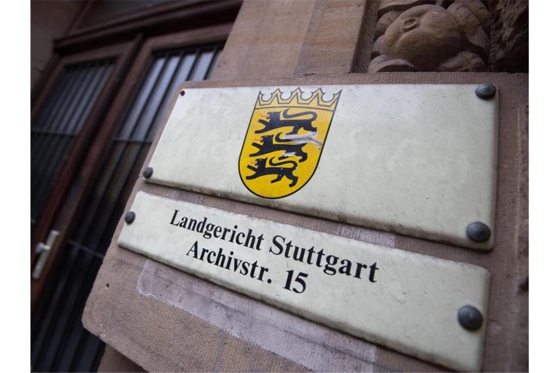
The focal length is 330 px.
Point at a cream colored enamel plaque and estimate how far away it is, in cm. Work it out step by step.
Pixel: (342, 154)
Opposite edges: (163, 137), (493, 168)
Apparent size = sqrt((493 - 163)^2 + (168 - 137)^2) = 331 px
Physical size: about 44.0 cm
Distance = focal length * physical size / apparent size = 330 * 44.0 / 331 = 43.9 cm
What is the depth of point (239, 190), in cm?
48.6
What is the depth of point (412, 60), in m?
0.501
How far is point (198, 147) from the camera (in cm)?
54.9
